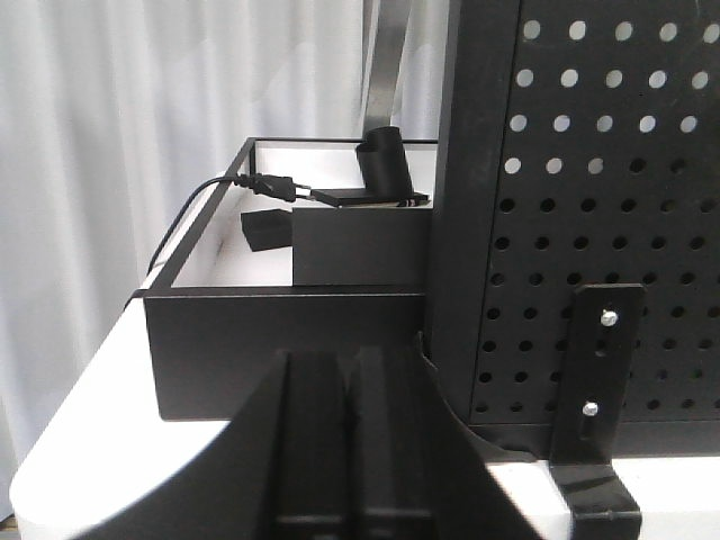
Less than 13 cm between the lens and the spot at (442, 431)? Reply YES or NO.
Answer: YES
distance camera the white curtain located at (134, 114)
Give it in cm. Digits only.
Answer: 91.8
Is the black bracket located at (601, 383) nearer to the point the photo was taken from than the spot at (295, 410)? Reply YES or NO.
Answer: NO
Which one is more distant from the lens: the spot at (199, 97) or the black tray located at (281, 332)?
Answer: spot at (199, 97)
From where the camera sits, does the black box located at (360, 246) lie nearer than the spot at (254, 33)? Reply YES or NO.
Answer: YES
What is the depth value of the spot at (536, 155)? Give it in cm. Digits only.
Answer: 21.3
